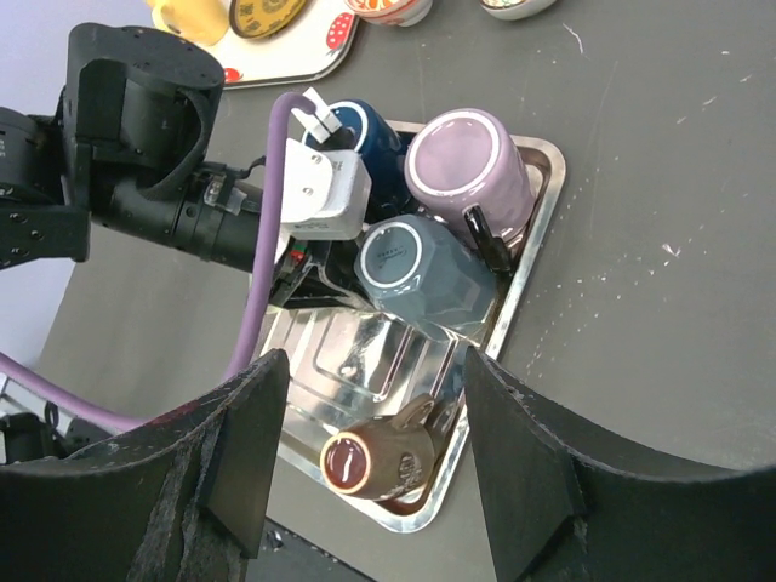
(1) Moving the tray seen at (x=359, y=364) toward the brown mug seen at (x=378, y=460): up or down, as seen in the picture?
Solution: down
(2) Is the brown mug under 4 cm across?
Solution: no
